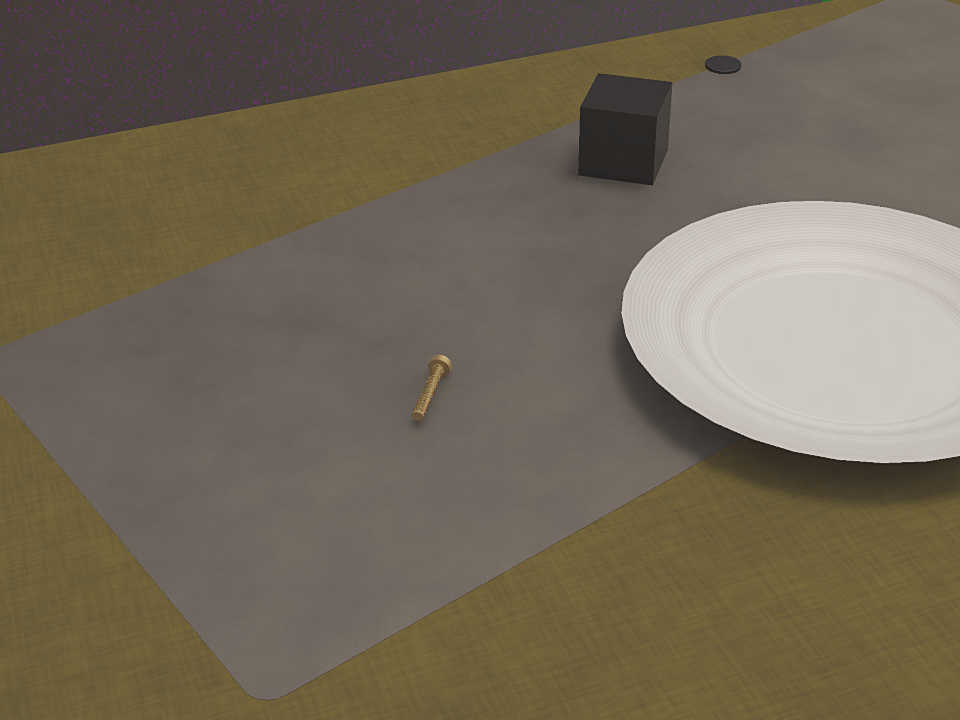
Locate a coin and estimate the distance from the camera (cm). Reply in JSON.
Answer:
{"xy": [723, 64], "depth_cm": 85.5}

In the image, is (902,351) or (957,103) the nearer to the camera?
(902,351)

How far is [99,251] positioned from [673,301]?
0.901 feet

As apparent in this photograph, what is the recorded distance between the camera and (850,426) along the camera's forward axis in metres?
0.587

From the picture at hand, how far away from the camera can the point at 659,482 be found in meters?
0.573

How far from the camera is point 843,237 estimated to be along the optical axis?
27.12 inches

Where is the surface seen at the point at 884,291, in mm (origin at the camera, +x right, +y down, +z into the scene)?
(181, -31, 667)

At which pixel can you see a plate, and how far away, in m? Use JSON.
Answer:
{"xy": [809, 327], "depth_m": 0.646}

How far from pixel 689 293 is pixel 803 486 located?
0.120 meters

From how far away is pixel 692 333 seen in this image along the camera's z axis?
2.088ft

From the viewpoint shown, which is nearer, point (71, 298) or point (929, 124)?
point (71, 298)

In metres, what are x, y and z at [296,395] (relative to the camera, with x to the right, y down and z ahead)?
(-0.076, 0.015, 0.620)

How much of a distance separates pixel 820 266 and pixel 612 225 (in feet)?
0.337

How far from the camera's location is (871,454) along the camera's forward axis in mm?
559

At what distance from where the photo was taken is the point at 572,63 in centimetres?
86.5

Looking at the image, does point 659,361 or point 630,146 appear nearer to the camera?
point 659,361

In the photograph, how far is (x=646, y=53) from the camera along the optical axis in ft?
2.866

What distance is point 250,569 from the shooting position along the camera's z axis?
54.0 cm

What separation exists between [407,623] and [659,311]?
196mm
